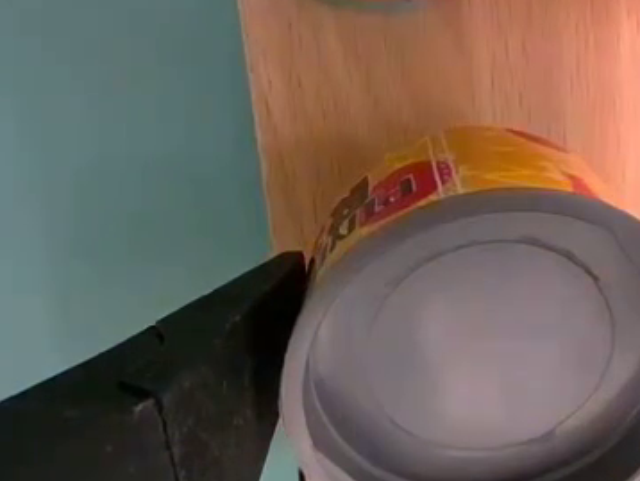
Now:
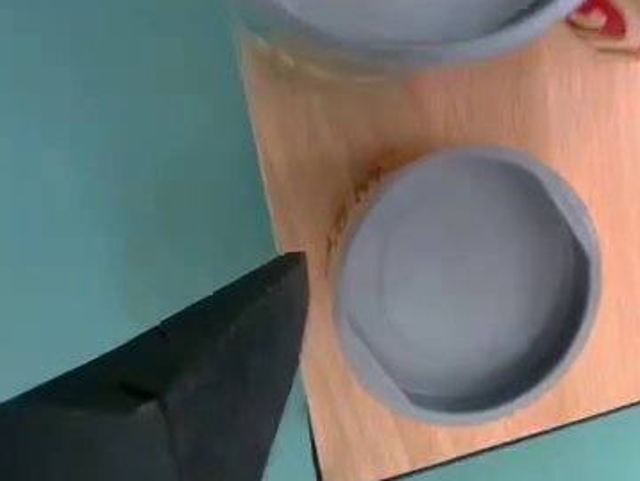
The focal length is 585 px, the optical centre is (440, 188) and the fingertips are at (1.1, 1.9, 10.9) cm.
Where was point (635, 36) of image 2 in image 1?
out of view
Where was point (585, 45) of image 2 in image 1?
out of view
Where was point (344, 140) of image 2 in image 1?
[366, 89]
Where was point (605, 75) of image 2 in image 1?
out of view
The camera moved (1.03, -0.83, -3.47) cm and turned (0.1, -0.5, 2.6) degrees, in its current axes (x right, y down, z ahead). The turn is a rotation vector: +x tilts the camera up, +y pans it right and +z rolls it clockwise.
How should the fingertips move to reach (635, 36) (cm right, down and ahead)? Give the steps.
In image 1: out of view, so can't triangulate
Depth by eye ≈ 14.7 cm
Right of the camera = (x − centre x) × depth ÷ focal length = (635 − 440) × 14.7 ÷ 585 = 4.9 cm
Down from the camera = (y − centre y) × depth ÷ focal length = (36 − 188) × 14.7 ÷ 585 = -3.8 cm
From the fingertips = (right, down, depth) − fingertips = (4.9, -3.8, 14.7) − (1.1, 1.9, 10.9) = (3.8, -5.7, 3.8) cm
Between the fingers? no
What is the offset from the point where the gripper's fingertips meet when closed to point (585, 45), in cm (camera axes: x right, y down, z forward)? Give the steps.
In image 1: out of view, so can't triangulate
Depth by eye ≈ 17.1 cm
Right of the camera = (x − centre x) × depth ÷ focal length = (585 − 440) × 17.1 ÷ 585 = 4.2 cm
Down from the camera = (y − centre y) × depth ÷ focal length = (45 − 188) × 17.1 ÷ 585 = -4.2 cm
From the fingertips = (right, down, depth) − fingertips = (4.2, -4.2, 17.1) − (1.1, 1.9, 10.9) = (3.1, -6.1, 6.2) cm
Between the fingers? no
